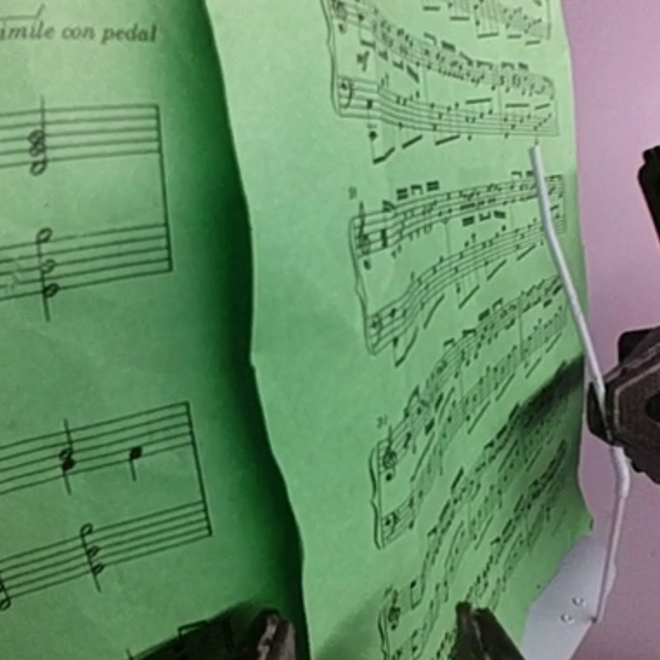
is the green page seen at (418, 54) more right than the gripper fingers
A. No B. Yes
B

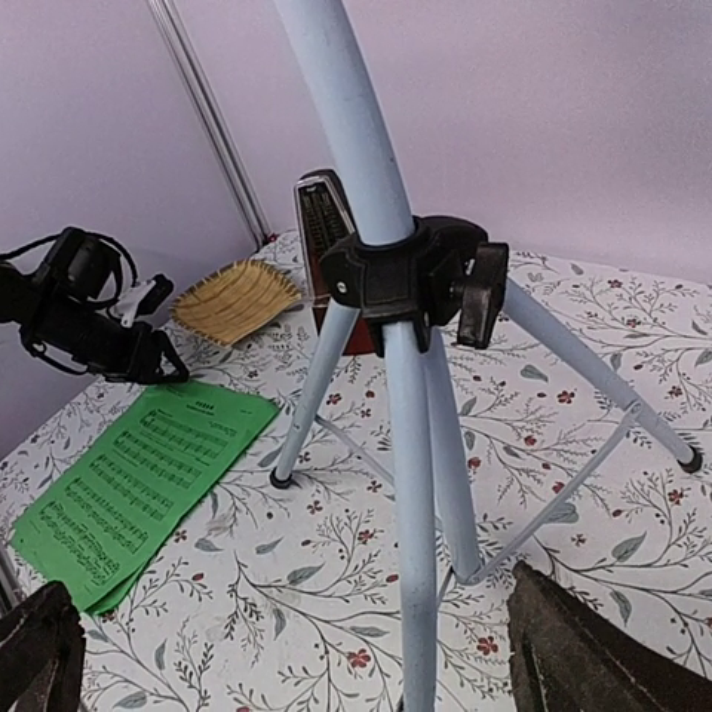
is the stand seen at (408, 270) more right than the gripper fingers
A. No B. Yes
B

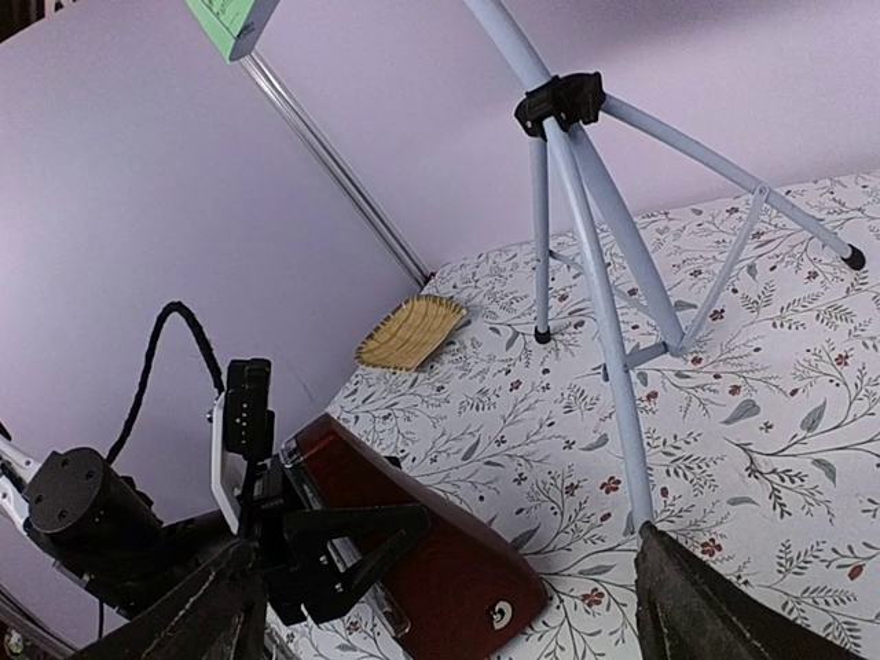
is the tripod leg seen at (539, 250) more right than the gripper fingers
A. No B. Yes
B

